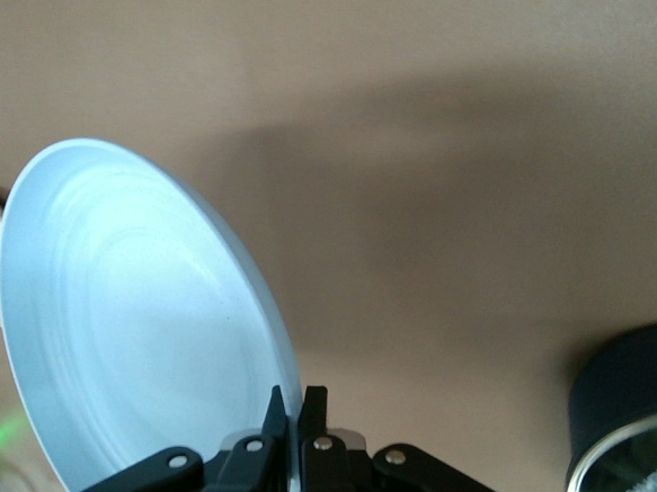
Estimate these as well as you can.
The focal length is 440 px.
**Question:** Estimate the camera's range to the blue plate at pixel (x=133, y=315).
**Answer:** around 20.8 centimeters

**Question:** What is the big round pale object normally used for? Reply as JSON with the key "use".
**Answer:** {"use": "serving or holding food"}

**Question:** The point at (x=362, y=53) is how far from the camera?
**Answer:** around 29.6 centimeters

**Question:** Which is the more faraway one, the point at (x=482, y=82) or the point at (x=289, y=130)?
**Answer:** the point at (x=289, y=130)

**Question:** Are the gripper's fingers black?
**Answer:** Yes, the gripper's fingers are black.

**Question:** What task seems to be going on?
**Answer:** The gripper seems to be holding a plate by its rim to move it.

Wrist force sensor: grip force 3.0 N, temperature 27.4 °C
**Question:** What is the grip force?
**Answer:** The grip force is 3.0 N.

**Question:** Estimate how far from the lens the point at (x=464, y=60) is.
**Answer:** around 27.2 centimeters

